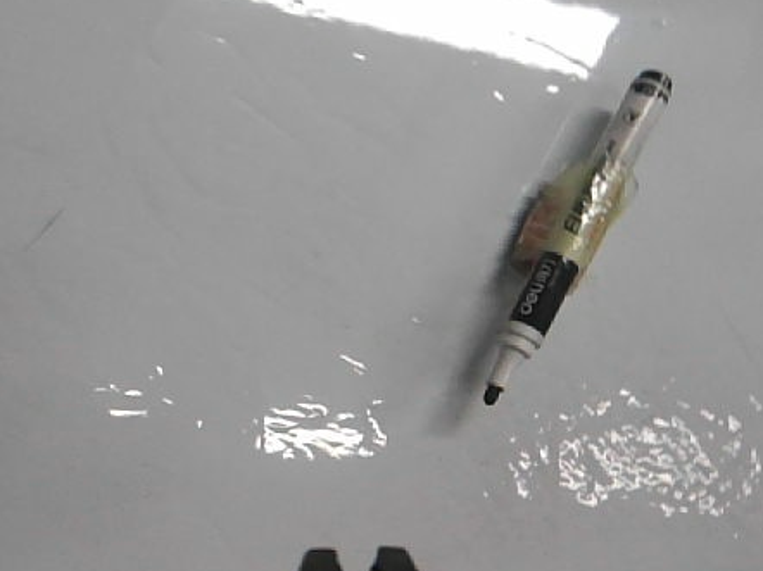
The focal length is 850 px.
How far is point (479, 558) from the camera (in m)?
0.313
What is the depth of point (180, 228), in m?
0.272
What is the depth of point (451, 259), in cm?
30.3
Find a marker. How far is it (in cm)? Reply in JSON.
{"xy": [575, 209], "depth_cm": 29.2}
